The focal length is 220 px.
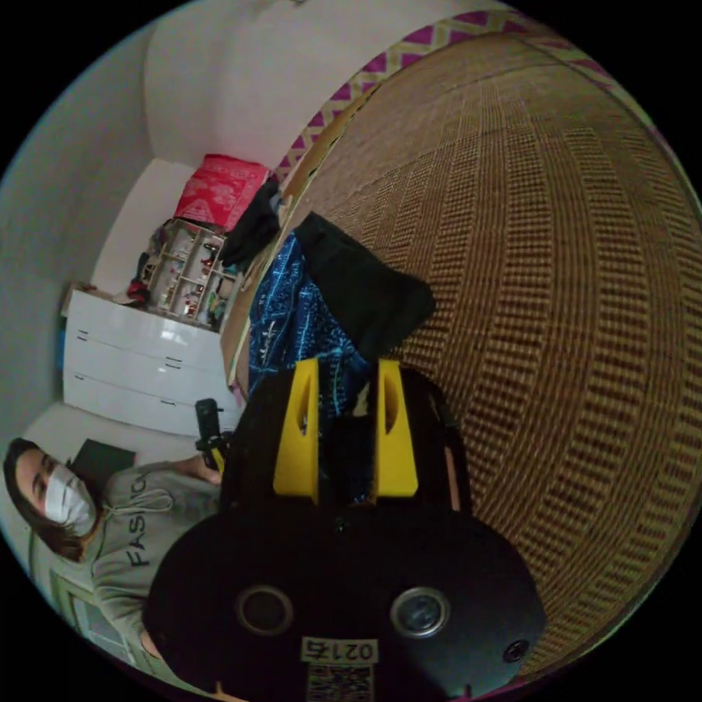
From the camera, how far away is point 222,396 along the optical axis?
2.370 meters

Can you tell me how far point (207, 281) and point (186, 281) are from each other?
1.003 ft

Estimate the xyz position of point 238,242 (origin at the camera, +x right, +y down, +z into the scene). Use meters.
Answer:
(-0.428, -0.419, 0.716)

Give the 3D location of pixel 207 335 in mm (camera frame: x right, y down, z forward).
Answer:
(-1659, -194, 2196)

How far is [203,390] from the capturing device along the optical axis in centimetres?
225.5

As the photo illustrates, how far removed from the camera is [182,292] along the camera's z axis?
7.641 feet

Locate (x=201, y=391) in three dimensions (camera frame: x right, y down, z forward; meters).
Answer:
(-1.820, 0.473, 2.242)

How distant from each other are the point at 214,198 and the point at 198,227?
1.502ft

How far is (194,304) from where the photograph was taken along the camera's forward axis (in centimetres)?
244.6

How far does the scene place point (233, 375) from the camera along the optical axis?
728 millimetres

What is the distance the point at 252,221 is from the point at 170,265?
2.608m

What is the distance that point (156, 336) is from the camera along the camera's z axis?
1.889 metres

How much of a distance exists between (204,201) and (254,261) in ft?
7.422

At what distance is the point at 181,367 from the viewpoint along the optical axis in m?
2.090

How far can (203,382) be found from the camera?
2.241 metres

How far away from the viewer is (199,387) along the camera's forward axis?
2223 mm
